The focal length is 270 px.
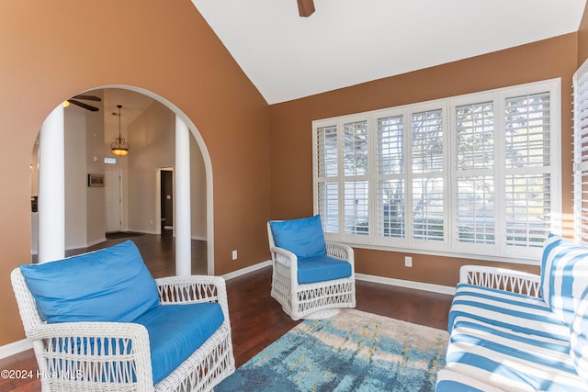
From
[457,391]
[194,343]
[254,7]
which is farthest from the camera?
[254,7]

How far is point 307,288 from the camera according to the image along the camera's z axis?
259cm

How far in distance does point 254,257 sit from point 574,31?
438 centimetres

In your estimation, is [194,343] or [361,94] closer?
[194,343]

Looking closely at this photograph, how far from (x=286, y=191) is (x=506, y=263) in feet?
9.57

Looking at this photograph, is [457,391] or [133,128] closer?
[457,391]

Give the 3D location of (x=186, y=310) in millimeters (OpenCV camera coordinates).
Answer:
(-636, 677, 1618)

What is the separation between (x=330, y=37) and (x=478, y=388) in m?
3.44

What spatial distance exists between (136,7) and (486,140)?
152 inches

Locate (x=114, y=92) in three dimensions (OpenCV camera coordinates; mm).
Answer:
(-4093, -2366, 6258)

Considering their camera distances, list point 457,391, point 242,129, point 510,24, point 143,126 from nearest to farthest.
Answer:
point 457,391, point 510,24, point 242,129, point 143,126

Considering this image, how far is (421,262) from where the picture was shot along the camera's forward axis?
3.27 metres

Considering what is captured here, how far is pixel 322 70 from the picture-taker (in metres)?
3.69

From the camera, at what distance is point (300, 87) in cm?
406

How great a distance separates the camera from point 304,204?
13.8 feet

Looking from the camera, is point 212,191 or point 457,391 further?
point 212,191

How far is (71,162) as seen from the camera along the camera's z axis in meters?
5.65

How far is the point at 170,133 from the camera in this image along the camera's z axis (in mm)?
7570

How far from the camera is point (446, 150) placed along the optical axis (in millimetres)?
3055

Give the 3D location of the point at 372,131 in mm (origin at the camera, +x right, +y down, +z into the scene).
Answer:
(1012, -829, 3539)

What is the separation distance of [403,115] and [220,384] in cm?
322

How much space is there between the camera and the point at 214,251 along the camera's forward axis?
11.7 ft

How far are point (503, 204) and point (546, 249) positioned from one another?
0.98 metres
